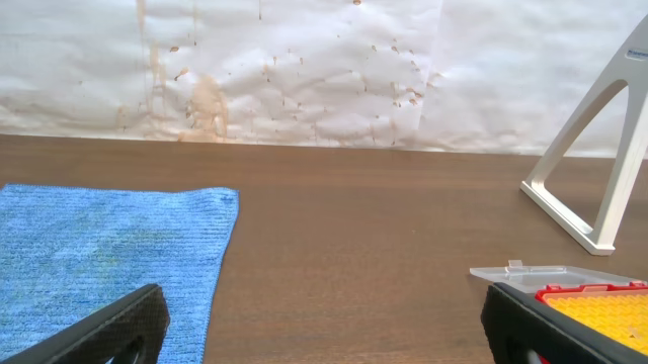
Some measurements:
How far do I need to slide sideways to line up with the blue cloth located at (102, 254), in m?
0.223 metres left.
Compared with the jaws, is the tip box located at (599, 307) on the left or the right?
Easy: right.
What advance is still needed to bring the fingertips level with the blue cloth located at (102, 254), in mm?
The blue cloth located at (102, 254): 171 millimetres.
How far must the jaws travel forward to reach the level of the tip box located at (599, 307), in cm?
13.0 centimetres more.
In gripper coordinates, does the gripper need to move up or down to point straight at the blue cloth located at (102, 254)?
Go down.
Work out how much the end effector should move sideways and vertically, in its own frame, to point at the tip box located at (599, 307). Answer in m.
The gripper should go 0.216 metres right and 0.129 metres down.
